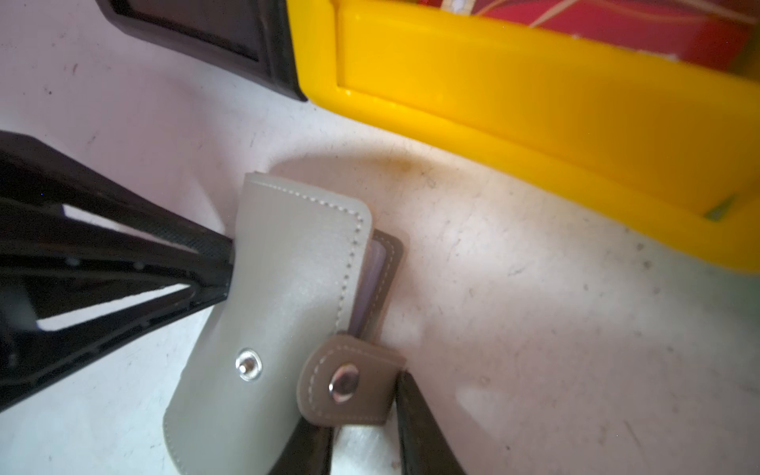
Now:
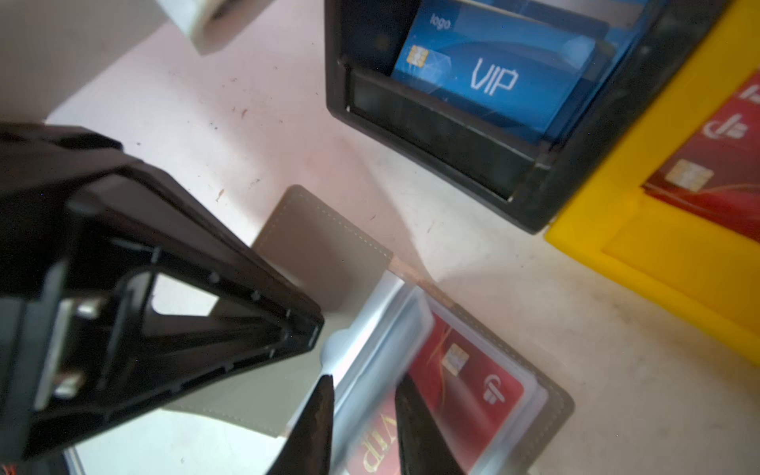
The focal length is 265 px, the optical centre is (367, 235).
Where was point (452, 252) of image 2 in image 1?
[273, 160]
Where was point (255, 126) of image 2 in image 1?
[86, 80]
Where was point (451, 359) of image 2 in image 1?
hidden
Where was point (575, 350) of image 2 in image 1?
[390, 229]
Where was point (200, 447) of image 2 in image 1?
[68, 435]
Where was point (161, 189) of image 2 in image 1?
moved
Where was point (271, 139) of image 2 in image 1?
[102, 89]
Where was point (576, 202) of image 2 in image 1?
[289, 26]
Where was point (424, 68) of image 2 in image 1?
out of view
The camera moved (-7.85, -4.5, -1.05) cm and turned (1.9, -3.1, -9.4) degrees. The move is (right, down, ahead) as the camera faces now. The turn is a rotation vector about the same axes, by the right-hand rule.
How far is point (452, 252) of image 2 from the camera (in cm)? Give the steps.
Same point in image 1: (273, 160)
Lens distortion: small
Without the rotation = (273, 160) rotated by (-1.9, 3.1, 9.4) degrees = (302, 158)
Parallax in x = 302 − 452 = -150 px
Pixels from centre = 302 − 367 = -65 px
Depth = (focal length × move right − pixels from centre × move ahead) ÷ parallax = (265 × (-7.85) − (-65) × (-1.05)) ÷ (-150) = (-2080.25 − 68.25) ÷ (-150) = -2148.5 ÷ (-150) = 14.3 cm
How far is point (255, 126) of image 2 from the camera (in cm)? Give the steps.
Same point in image 1: (86, 80)
Lens distortion: small, but non-square pixels can throw off triangulation
Estimated depth ≈ 20.7 cm
